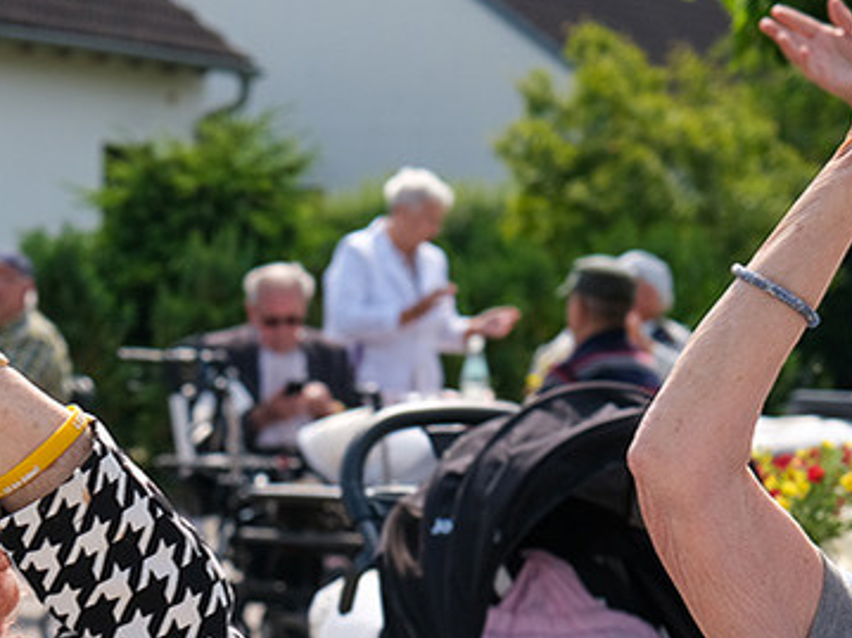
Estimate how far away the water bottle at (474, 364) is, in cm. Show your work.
Opposite edges: (470, 335), (480, 401)
Real size ≈ 34.3 cm
Apparent size = √((480 − 470)² + (401 − 335)²) = 67 px
Focal length ≈ 2460 px
Depth = focal length × real size / apparent size = 2460 × 34.3 / 67 = 1259.4 cm
